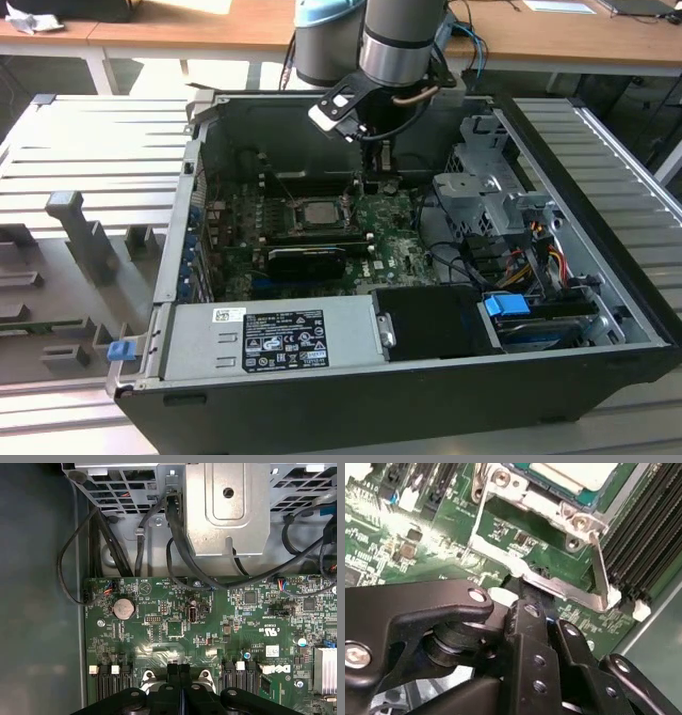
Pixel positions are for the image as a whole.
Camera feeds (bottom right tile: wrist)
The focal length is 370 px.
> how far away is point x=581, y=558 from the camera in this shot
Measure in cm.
approx. 20.3 centimeters
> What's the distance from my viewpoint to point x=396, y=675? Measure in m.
approx. 0.096 meters
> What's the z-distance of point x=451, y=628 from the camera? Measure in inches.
approx. 4.3 inches
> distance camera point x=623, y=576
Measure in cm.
approx. 20.7 centimeters
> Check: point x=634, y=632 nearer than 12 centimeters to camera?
no
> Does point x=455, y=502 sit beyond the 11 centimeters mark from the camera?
yes
